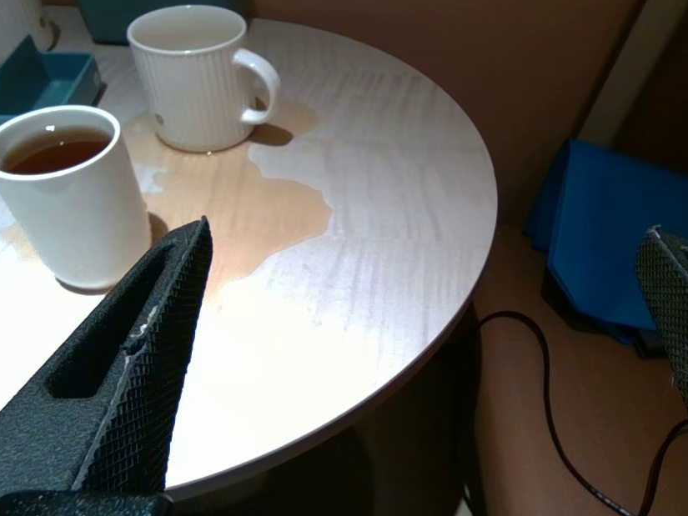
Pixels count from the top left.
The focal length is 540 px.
Of the spot at column 359, row 142 and the spot at column 229, row 351, which is a longer way from the camera? The spot at column 359, row 142 is the farther one.
What distance separates the spot at column 430, row 403 from the camera? Around 32.6 inches.
Tell me how far it is between the spot at column 374, row 7 and the spot at column 359, row 142. Roughly 11.4 inches in a straight line.
What's farther from the viewpoint: the spot at column 374, row 7 or the spot at column 257, row 217? The spot at column 374, row 7 is more distant.
Could you estimate how far the spot at column 135, row 307 is from the camera? Approximately 3.7 inches.
Is the separation between the spot at column 649, row 9 and the camera under 55 inches? Write 1 for yes and 0 for no. 1
